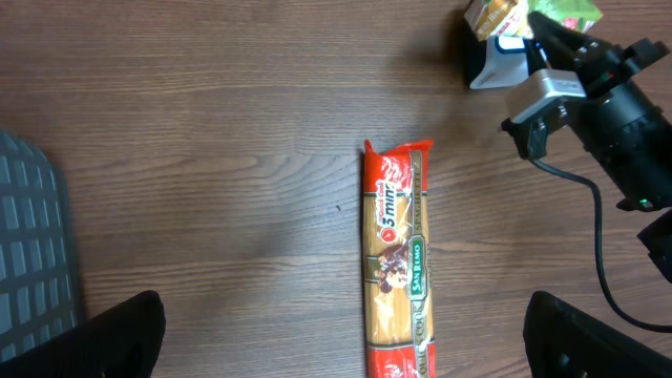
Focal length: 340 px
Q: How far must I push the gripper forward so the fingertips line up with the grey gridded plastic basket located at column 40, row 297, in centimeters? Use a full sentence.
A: The fingertips would come level with the grey gridded plastic basket located at column 40, row 297 after a forward move of 14.2 centimeters.
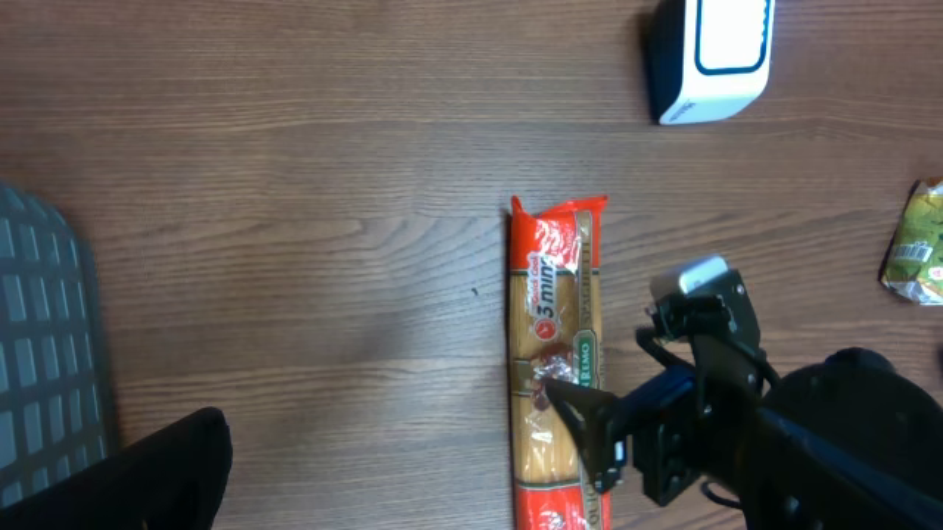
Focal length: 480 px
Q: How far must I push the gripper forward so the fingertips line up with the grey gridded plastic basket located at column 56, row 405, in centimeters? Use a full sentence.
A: The fingertips would come level with the grey gridded plastic basket located at column 56, row 405 after a forward move of 14.7 centimeters.
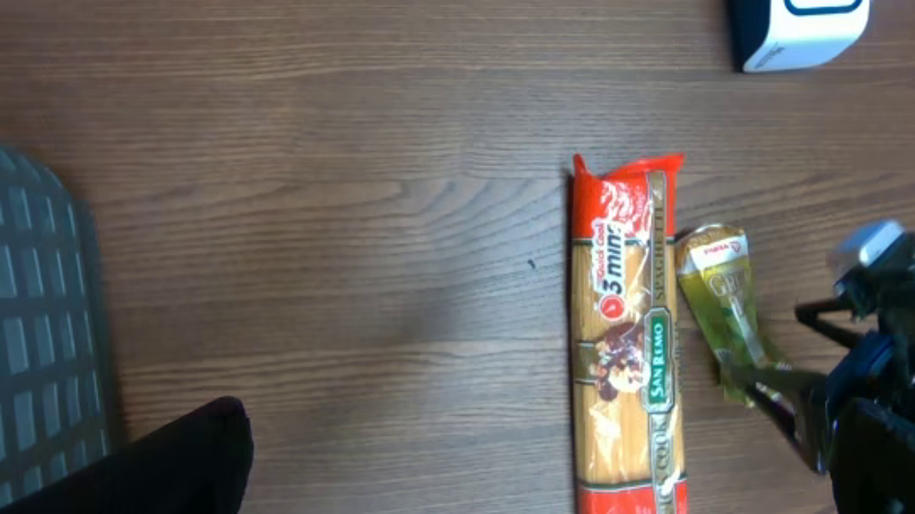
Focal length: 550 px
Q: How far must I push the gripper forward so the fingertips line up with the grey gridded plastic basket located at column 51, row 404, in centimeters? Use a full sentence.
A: The fingertips would come level with the grey gridded plastic basket located at column 51, row 404 after a forward move of 14.4 centimeters.
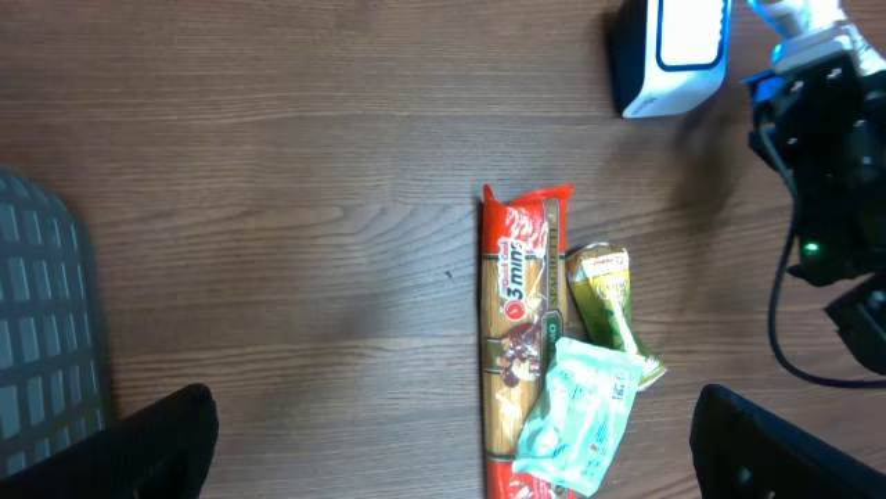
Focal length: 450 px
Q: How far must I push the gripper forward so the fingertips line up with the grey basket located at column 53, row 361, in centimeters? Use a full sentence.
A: The fingertips would come level with the grey basket located at column 53, row 361 after a forward move of 15.5 centimeters.
